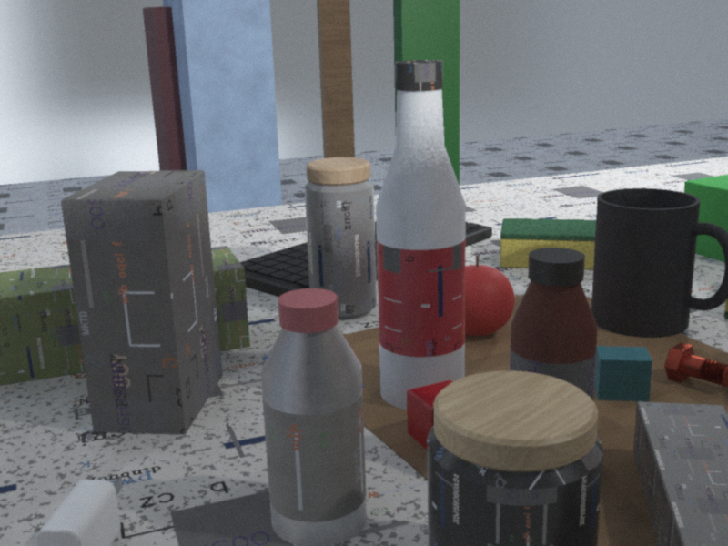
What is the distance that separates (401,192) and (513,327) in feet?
0.409

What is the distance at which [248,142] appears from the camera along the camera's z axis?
217.9 cm

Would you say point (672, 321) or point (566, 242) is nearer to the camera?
point (672, 321)

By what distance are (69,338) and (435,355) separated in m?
0.286

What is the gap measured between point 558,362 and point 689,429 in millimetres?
88

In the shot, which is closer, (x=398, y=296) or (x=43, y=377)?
(x=398, y=296)

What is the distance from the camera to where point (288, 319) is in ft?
1.379

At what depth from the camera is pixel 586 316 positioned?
1.511 feet

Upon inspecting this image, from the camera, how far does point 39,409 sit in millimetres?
606

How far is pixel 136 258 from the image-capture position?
0.529 m

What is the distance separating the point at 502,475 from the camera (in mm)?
354

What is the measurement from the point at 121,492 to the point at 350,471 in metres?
0.150

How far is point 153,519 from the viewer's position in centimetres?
47.2

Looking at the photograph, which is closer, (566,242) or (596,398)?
(596,398)

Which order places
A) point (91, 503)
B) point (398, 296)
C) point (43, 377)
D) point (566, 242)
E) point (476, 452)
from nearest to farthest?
point (476, 452) < point (91, 503) < point (398, 296) < point (43, 377) < point (566, 242)

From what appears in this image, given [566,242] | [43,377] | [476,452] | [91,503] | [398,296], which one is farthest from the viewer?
[566,242]

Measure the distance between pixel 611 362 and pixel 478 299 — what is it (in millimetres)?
132

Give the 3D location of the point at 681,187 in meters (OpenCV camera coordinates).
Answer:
(0.461, -0.125, 1.236)

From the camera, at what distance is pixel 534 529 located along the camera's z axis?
14.02 inches

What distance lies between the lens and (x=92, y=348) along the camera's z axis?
551mm

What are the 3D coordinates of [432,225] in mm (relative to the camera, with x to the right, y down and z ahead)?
(44, -31, 545)

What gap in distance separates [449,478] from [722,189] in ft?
2.065

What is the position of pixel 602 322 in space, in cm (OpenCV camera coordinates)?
(20.1, 4.2, 71.5)
